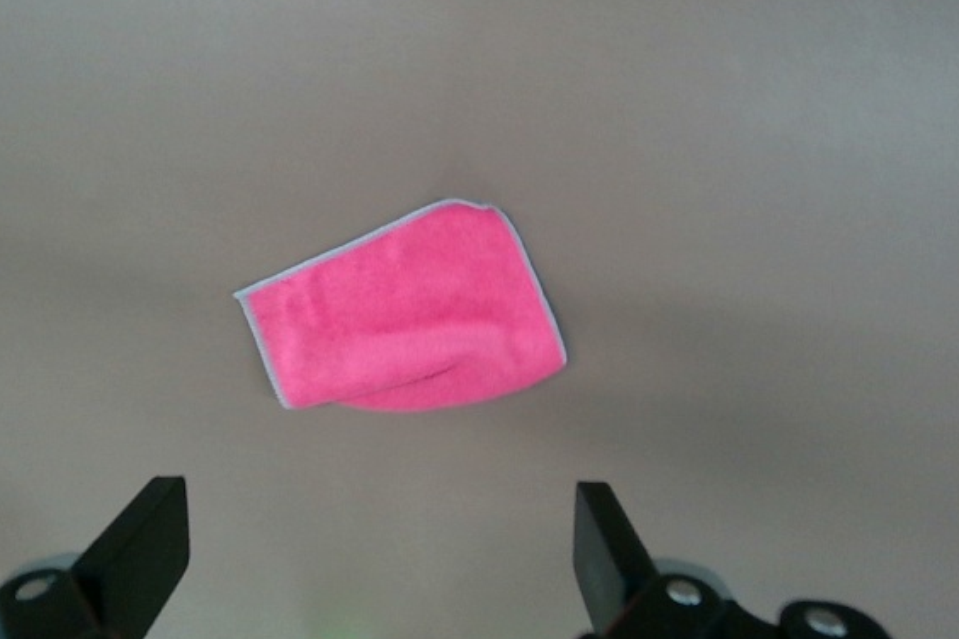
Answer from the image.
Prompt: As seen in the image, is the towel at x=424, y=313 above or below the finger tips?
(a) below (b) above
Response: b

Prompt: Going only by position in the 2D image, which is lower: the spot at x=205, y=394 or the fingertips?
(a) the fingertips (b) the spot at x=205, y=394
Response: a

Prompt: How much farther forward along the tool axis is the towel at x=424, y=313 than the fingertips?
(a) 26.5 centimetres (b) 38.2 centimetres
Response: b

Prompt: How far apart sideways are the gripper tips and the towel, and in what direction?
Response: 0.9 centimetres right

